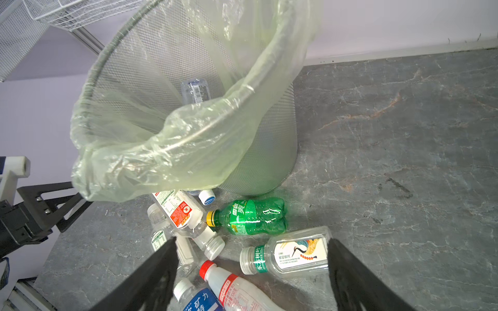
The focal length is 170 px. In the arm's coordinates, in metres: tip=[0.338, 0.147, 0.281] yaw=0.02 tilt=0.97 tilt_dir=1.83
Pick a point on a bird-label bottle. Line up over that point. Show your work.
Bird-label bottle: at (293, 255)
Going straight down, the gripper lands at: (297, 248)
Gap right in the image ≈ -0.007 m
Gap up in the image ≈ -0.009 m
Image right, in the arm's axes = (cos(yaw), sin(yaw)) = (cos(0.02), sin(0.02)) = (1.000, 0.020)
Image up, in the arm's axes = (-sin(yaw), cos(yaw)) = (-0.020, 1.000)
Move = gap right × image right + gap up × image up = -0.007 × (1.000, 0.020) + (-0.009) × (-0.020, 1.000) = (-0.007, -0.009) m
Target = tip + move = (0.338, 0.147) + (-0.007, -0.009) = (0.331, 0.138) m
Length of the move = √((-0.007)² + (-0.009)²) = 0.011 m
Lined up already (within 0.02 m)? 0.011 < 0.02, so yes
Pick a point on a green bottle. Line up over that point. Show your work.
Green bottle: at (249, 217)
Going straight down, the gripper lands at: (297, 248)
Gap right in the image ≈ -0.079 m
Gap up in the image ≈ 0.046 m
Image right, in the arm's axes = (cos(yaw), sin(yaw)) = (cos(0.02), sin(0.02)) = (1.000, 0.020)
Image up, in the arm's axes = (-sin(yaw), cos(yaw)) = (-0.020, 1.000)
Move = gap right × image right + gap up × image up = -0.079 × (1.000, 0.020) + 0.046 × (-0.020, 1.000) = (-0.080, 0.044) m
Target = tip + move = (0.338, 0.147) + (-0.080, 0.044) = (0.258, 0.191) m
Length of the move = √((-0.080)² + 0.044²) = 0.091 m
Lined up already (within 0.02 m)? 0.091 ≥ 0.02, so no
